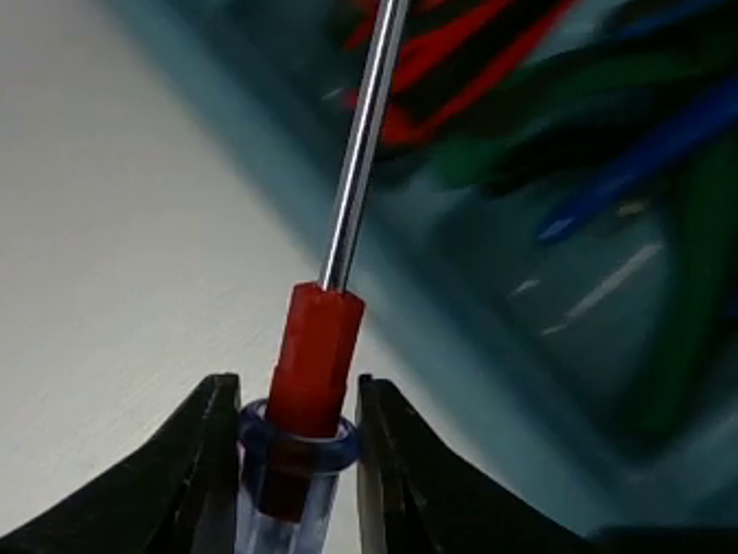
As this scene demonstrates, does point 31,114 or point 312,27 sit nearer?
point 312,27

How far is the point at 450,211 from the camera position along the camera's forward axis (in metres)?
0.300

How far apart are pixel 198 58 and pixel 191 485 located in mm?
216

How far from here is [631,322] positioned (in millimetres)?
304

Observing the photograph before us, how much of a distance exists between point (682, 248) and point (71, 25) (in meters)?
0.288

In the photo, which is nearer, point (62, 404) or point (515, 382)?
point (515, 382)

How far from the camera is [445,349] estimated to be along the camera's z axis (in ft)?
0.835

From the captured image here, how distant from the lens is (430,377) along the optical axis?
25.0 centimetres

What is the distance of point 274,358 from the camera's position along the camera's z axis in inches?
13.97

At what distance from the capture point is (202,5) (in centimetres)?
32.3

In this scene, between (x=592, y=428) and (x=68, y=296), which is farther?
(x=68, y=296)

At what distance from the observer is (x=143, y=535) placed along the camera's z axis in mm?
78

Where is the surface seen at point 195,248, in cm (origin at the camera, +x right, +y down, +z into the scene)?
(-7.5, -1.2, 36.9)

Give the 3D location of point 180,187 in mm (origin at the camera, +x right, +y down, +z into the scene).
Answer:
(-83, -39, 374)

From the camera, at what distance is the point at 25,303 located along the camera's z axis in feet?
1.268

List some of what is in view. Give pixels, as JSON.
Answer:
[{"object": "clear-blue-handled screwdriver", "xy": [318, 347]}]

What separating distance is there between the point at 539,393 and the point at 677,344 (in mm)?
45

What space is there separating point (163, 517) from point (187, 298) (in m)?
0.290
